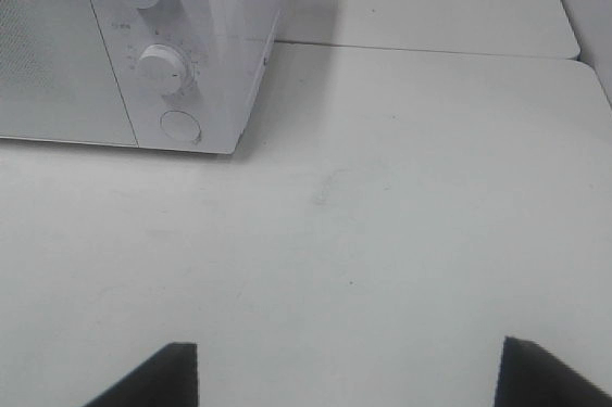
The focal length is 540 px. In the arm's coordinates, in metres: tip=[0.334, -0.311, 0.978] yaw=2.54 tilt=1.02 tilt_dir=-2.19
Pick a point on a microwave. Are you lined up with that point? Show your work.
Microwave: at (219, 97)
Where the gripper would land, going straight down: below the picture
Gap right in the picture: about -0.098 m
Gap up in the picture: about 0.342 m
Picture right, in the arm's axes = (cos(yaw), sin(yaw)) = (cos(2.54), sin(2.54)) = (-0.824, 0.566)
Picture up, in the arm's axes = (-sin(yaw), cos(yaw)) = (-0.566, -0.824)
Move = gap right * picture right + gap up * picture up = -0.098 * (-0.824, 0.566) + 0.342 * (-0.566, -0.824) = (-0.113, -0.337) m
Goal = tip + move = (0.334, -0.311) + (-0.113, -0.337) = (0.221, -0.648) m
Length of the move = sqrt((-0.113)^2 + (-0.337)^2) = 0.355 m
Lined up (within 0.02 m)? 0.355 >= 0.02, so no
